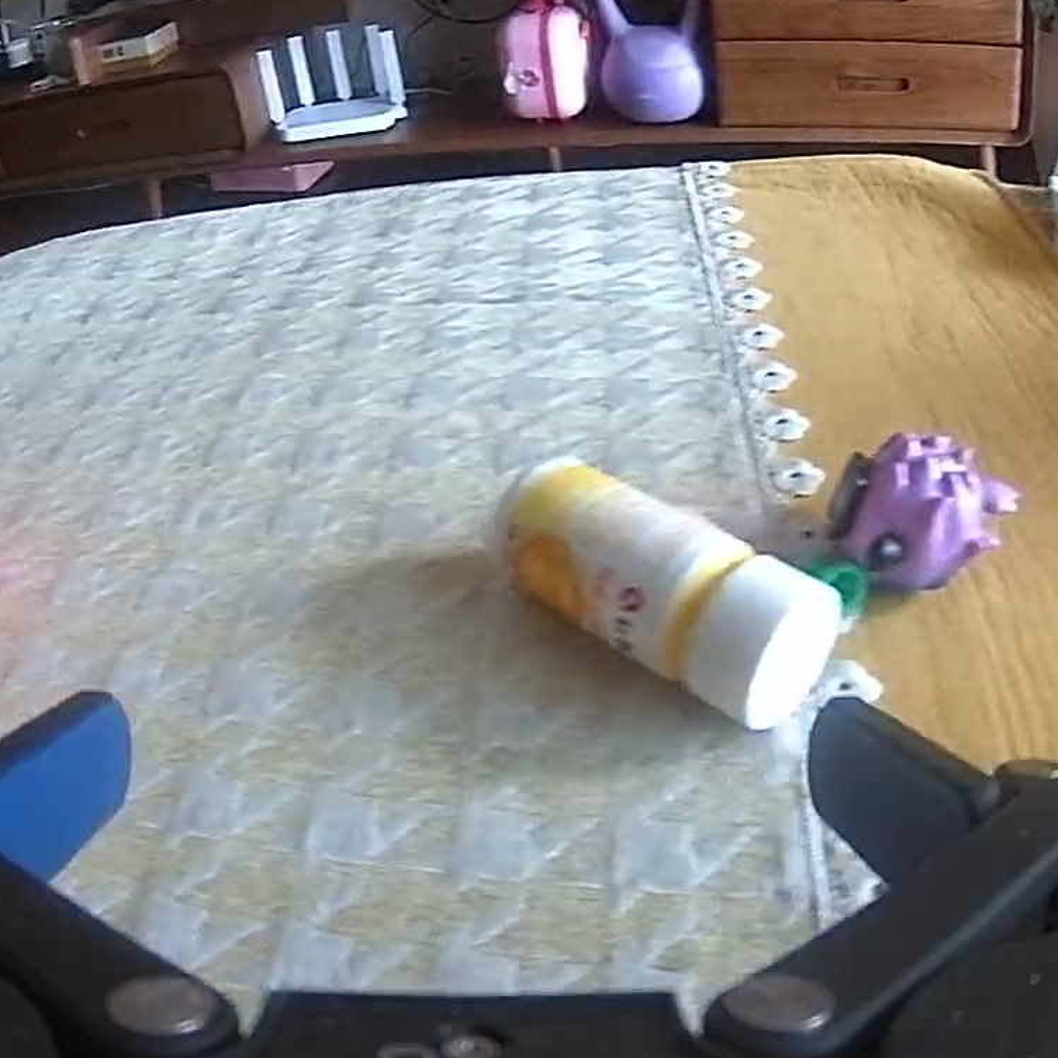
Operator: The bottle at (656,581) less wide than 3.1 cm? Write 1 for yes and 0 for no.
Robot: 0
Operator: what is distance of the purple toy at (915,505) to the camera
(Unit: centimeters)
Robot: Estimated at 30.2 cm.
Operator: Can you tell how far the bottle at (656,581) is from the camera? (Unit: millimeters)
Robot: It's 291 mm away.
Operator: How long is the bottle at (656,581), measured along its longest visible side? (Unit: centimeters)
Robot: About 11.1 cm, I think.
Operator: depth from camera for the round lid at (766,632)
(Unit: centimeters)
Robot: The camera is 26.7 cm from the round lid at (766,632).
